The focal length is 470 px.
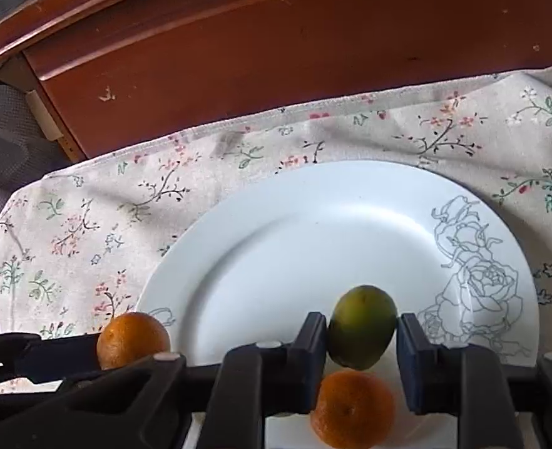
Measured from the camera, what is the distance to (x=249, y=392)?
0.081 metres

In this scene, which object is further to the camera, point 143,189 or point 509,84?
point 143,189

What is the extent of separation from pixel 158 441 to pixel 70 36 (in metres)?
0.317

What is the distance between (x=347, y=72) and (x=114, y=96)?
0.179 metres

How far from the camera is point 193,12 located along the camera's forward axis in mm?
281

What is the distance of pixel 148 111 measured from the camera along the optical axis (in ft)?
1.146

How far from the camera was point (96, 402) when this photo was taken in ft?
0.257

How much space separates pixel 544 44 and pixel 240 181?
8.93 inches

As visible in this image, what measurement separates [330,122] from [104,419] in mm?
279

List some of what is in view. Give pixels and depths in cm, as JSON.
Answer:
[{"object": "green citrus", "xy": [365, 335], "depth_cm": 13.5}]

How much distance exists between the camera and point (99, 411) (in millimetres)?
78

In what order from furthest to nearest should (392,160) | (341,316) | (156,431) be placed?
(392,160) > (341,316) > (156,431)

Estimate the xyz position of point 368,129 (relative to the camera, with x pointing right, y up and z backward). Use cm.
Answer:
(6.1, 6.4, -30.5)

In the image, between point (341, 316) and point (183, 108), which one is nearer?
point (341, 316)

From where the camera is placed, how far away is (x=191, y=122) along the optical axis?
35.5 cm

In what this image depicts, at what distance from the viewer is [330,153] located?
11.22 inches

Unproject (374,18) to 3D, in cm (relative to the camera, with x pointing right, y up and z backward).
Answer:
(5.9, 13.1, -27.1)

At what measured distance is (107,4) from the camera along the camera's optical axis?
26.7 centimetres
